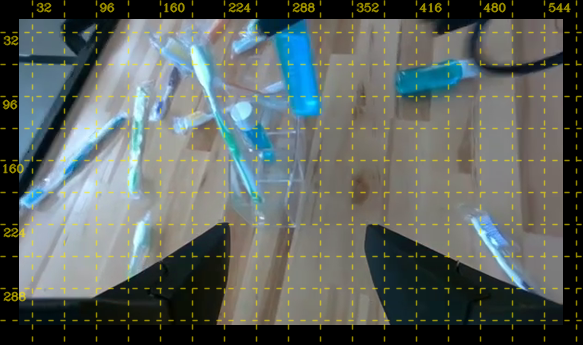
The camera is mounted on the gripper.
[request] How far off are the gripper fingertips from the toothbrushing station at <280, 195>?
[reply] 0.250 meters.
